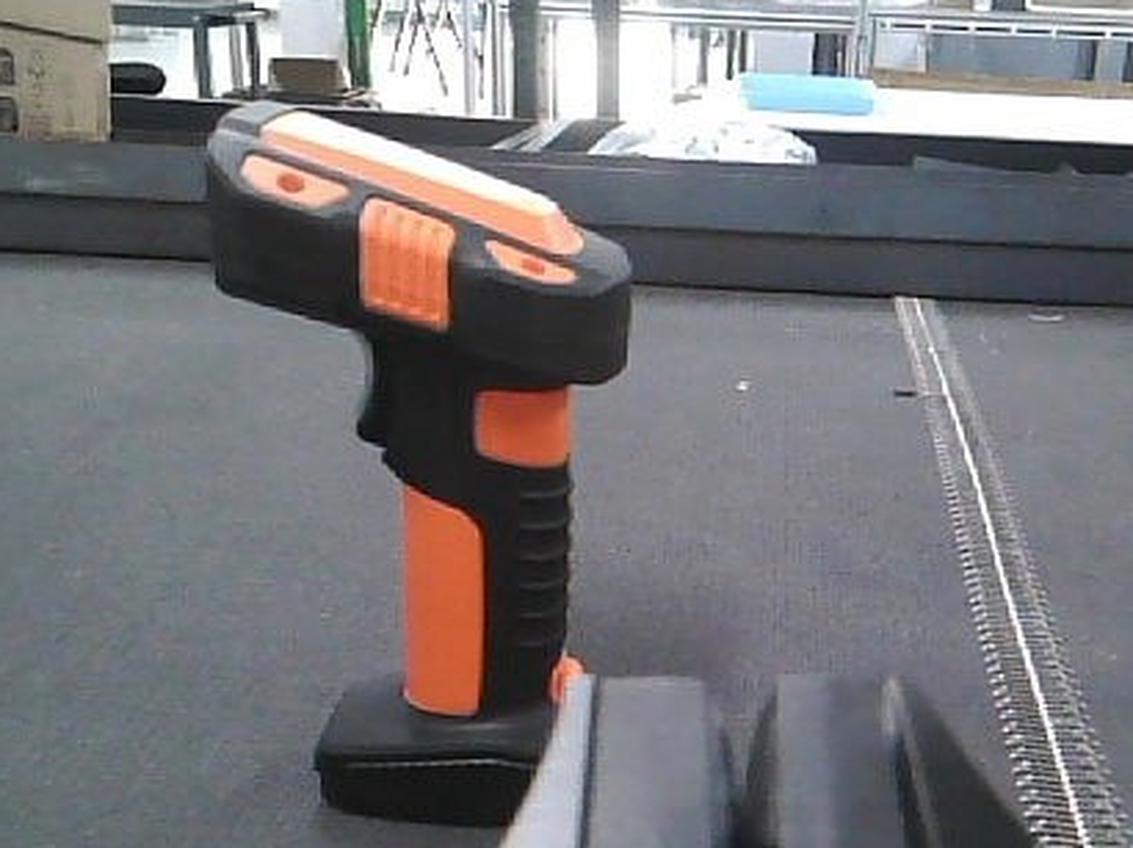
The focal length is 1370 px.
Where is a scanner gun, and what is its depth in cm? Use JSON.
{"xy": [482, 479], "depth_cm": 34.7}
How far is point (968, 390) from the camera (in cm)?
74.4
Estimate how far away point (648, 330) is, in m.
0.84
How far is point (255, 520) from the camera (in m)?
0.55
